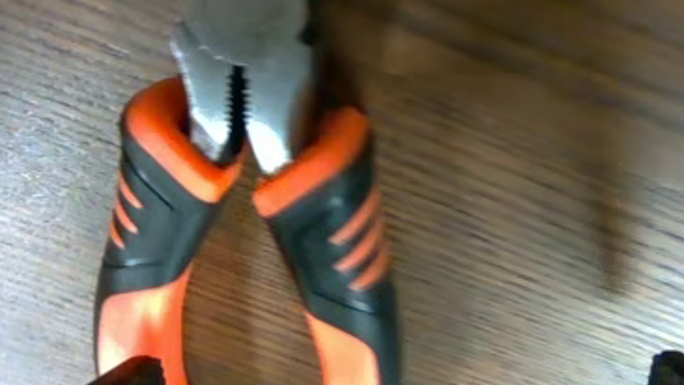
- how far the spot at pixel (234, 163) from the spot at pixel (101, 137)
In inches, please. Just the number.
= 1.2
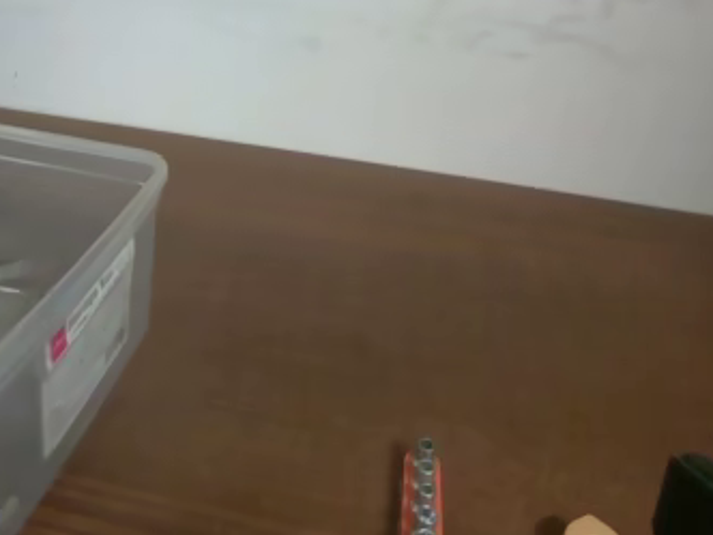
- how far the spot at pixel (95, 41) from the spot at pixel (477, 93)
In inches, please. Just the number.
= 13.2
